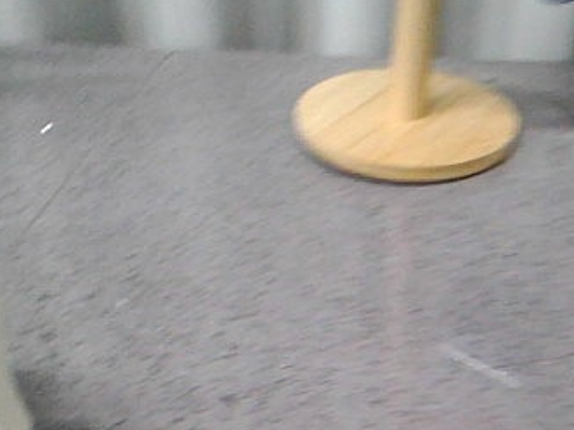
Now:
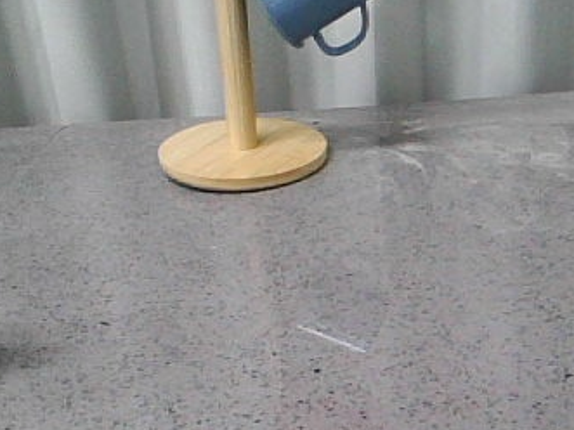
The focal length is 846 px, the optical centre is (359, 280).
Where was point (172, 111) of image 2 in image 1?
[301, 42]
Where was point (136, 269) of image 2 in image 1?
[269, 301]
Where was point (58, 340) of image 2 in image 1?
[161, 424]
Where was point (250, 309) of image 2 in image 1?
[439, 403]
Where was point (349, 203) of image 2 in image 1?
[555, 221]
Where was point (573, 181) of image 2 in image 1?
out of view
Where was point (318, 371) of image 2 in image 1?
out of view
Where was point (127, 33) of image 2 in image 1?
out of view
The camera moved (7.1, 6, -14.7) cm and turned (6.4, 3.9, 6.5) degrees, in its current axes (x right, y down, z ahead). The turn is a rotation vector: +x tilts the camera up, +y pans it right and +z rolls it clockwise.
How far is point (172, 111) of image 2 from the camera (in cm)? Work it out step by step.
Match in image 1: (301, 42)
Lens distortion: small
With the camera's turn undone = (301, 42) rotated by (-6.4, -3.9, -6.5) degrees = (224, 151)
Shift in x = 224 − 172 = 52 px
Pixels from centre = 224 − 359 = -135 px
Depth = (focal length × move right − pixels from centre × move ahead) / shift = (846 × 7.1 − (-135) × (-14.7)) / 52 = (6006.6 − 1984.5) / 52 = 4022.1 / 52 = 77.3 cm
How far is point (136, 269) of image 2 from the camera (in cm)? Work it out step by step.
Match in image 1: (269, 301)
Lens distortion: small
With the camera's turn undone = (269, 301) rotated by (-6.4, -3.9, -6.5) degrees = (218, 410)
Shift in y = 410 − 269 = 141 px
Pixels from centre = 410 − 280 = 130 px
Depth = (focal length × move down − pixels from centre × move ahead) / shift = (846 × 6 − 130 × (-14.7)) / 141 = (5076 − (-1911)) / 141 = 6987 / 141 = 49.6 cm
